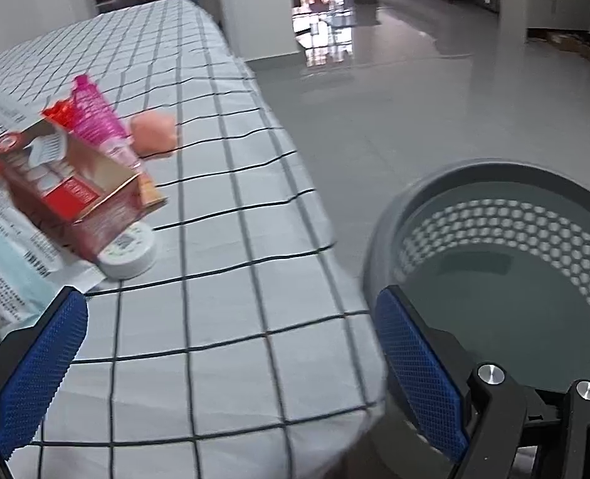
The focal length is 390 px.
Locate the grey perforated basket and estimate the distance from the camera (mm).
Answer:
[523,269], 355 mm

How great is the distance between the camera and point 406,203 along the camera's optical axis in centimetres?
27.5

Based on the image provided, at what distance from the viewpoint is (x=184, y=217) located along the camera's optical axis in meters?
0.245

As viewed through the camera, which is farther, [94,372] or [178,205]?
[178,205]

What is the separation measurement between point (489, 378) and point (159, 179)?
0.262 m

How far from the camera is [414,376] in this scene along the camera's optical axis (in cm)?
9.1

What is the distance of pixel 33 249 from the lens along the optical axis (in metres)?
0.185

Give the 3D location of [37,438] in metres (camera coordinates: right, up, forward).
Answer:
(-0.117, -0.102, 0.138)

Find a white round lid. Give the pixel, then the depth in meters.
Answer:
(128, 251), 0.211 meters

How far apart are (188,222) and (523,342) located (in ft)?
1.173

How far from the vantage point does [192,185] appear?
26.9cm

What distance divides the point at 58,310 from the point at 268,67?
244.5 cm

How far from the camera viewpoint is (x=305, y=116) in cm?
179.0

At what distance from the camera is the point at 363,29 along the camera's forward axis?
9.182ft

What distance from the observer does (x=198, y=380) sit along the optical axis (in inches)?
6.56

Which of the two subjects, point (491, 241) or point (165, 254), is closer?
point (165, 254)

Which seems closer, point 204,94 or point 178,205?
point 178,205

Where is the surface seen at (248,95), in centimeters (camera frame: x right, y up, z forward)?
(-4.5, 14.6, 37.3)

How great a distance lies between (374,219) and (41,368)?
126.2cm
